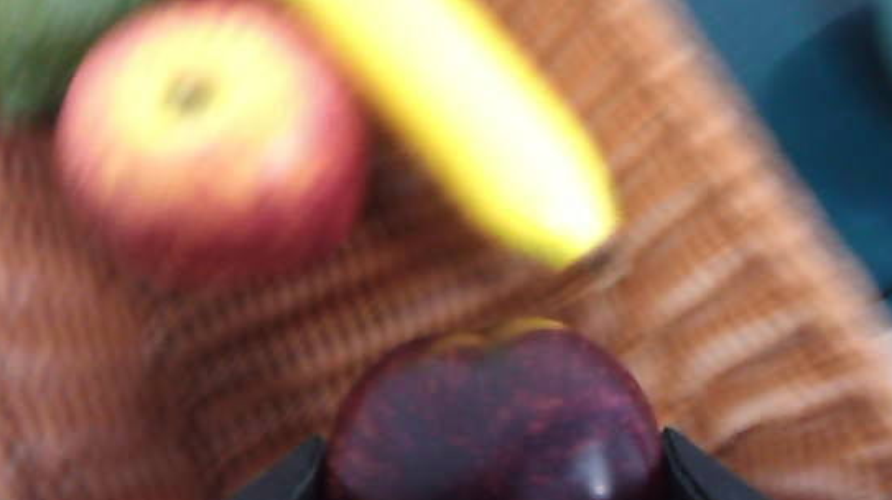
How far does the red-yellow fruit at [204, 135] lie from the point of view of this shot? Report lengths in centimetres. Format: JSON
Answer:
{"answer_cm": 16.2}
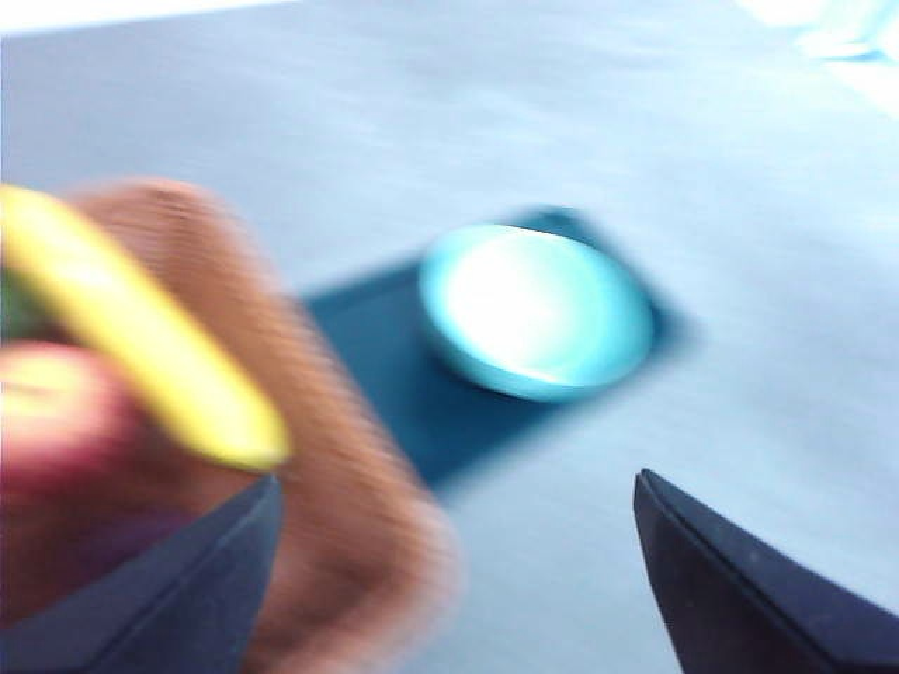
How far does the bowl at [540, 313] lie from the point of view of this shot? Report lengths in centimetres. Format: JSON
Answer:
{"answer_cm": 43.0}
